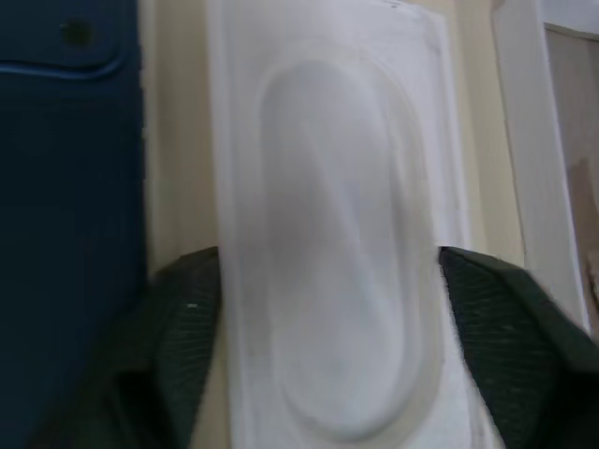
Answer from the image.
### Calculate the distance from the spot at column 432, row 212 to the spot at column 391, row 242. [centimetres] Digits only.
2.2

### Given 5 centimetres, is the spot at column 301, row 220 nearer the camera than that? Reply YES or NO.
NO

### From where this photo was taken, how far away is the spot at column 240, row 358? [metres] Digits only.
0.094

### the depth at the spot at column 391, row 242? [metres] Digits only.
0.126

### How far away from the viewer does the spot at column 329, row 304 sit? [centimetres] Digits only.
11.1

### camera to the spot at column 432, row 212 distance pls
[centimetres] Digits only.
13.4

